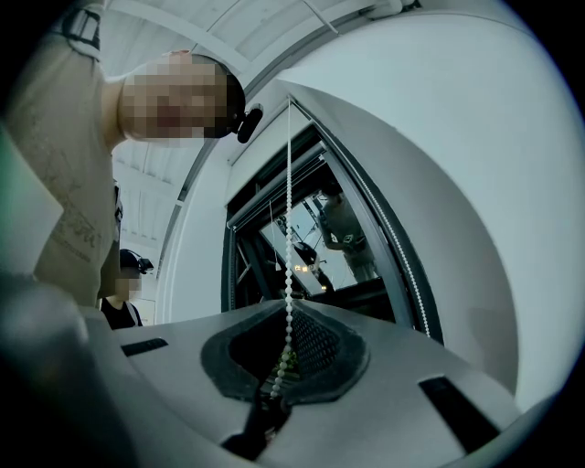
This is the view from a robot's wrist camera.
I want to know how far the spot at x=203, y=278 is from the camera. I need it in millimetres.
602 mm.

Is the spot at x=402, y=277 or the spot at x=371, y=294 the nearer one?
The spot at x=402, y=277.

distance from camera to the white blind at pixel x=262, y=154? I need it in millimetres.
773 mm.

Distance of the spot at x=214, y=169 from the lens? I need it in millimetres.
979 mm.

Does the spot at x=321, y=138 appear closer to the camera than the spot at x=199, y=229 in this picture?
Yes.

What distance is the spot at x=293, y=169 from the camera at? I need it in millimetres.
569 mm.

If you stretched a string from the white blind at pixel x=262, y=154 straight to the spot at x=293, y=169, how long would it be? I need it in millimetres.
344 mm.

